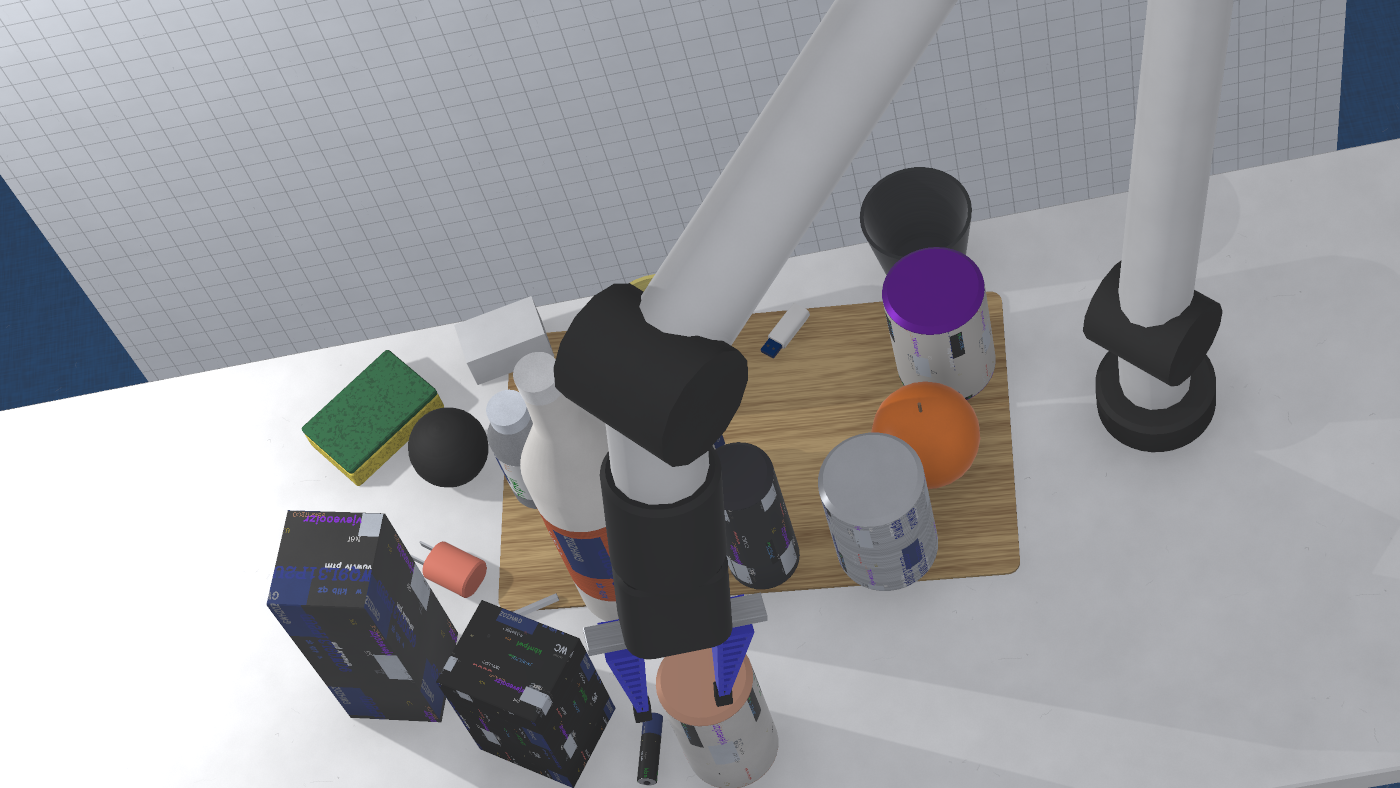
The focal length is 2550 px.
Q1. distance the can at pixel (878, 511) and the charger at pixel (453, 568)
a: 0.21 m
b: 0.34 m
c: 0.13 m
A1. b: 0.34 m

Q2. From where this photo was taken, how far away is the can at pixel (878, 511)?
a: 3.38 m
b: 1.75 m
A2. b: 1.75 m

Q3. Is the distance from the camera to the ball at pixel (448, 447) greater than the distance to the spot at (976, 202)?
a: Yes
b: No
A3. b: No

Q4. From this vantage point, how far off is the box at pixel (362, 614)?
a: 1.69 m
b: 1.02 m
A4. a: 1.69 m

Q5. What's the camera's distance to the spot at (129, 94)?
a: 2.25 m
b: 0.24 m
c: 1.06 m
d: 0.50 m
A5. a: 2.25 m

Q6. Can you see whether the spot at (275, 205) or the charger at pixel (453, 568) is farther from the camera?
a: the spot at (275, 205)
b: the charger at pixel (453, 568)
A6. a: the spot at (275, 205)

